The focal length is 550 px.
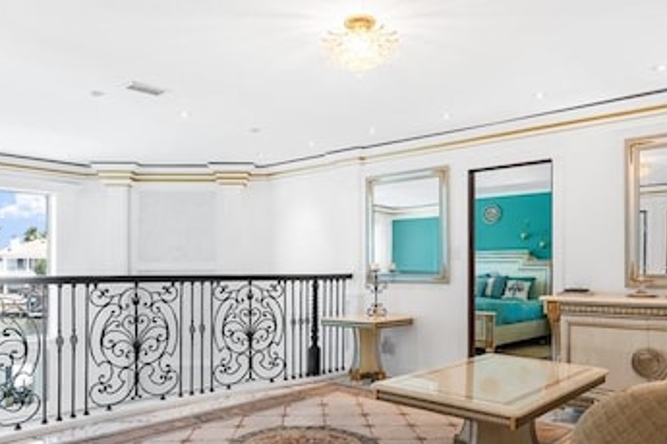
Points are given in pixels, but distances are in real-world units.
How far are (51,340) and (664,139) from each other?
7075 mm

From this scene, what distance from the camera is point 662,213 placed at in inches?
184

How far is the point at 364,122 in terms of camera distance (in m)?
5.70

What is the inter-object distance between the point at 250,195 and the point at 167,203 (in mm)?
1161

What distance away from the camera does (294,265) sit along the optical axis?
7.35 metres

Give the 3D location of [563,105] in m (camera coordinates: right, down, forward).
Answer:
(2.03, -1.00, 5.09)

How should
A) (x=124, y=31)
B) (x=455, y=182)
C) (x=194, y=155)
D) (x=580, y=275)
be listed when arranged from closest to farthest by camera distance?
(x=124, y=31)
(x=580, y=275)
(x=455, y=182)
(x=194, y=155)

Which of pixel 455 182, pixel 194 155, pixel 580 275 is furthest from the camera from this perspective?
pixel 194 155

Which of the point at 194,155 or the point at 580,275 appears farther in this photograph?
the point at 194,155

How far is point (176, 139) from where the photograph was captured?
6.33m

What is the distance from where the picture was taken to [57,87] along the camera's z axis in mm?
4561

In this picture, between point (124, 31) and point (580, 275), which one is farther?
point (580, 275)

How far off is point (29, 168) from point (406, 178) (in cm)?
479

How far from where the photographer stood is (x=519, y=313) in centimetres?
752

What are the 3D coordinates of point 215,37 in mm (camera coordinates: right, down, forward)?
(-763, -1160, 3648)

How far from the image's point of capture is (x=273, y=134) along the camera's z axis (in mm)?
6100

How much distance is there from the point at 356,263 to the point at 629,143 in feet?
9.99

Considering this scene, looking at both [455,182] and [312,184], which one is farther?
[312,184]

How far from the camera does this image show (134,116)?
5409mm

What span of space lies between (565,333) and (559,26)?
2.45m

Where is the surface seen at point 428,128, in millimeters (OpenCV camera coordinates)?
(974, -942, 5891)

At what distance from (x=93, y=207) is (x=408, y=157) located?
4375mm

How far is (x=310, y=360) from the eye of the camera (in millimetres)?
5722
